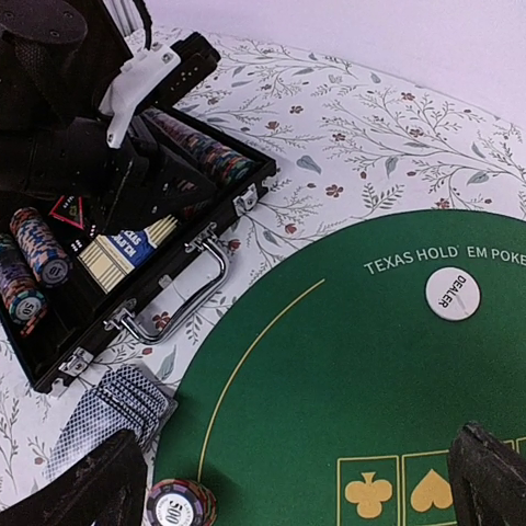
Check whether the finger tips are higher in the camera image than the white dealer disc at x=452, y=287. no
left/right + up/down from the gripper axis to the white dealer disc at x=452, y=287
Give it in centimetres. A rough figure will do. right: 13 centimetres / down: 6 centimetres
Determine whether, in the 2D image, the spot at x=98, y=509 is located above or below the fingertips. below
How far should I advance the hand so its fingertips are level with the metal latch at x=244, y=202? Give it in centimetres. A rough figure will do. 26 centimetres
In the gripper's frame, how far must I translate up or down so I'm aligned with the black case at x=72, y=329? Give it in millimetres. down: 88 millimetres
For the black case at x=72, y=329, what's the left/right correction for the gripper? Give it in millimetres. left: 192 millimetres
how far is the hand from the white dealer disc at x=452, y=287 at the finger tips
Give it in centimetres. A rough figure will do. 24 centimetres
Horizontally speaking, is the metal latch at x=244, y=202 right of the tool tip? no
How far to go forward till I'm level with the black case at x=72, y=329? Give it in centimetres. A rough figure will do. 17 centimetres
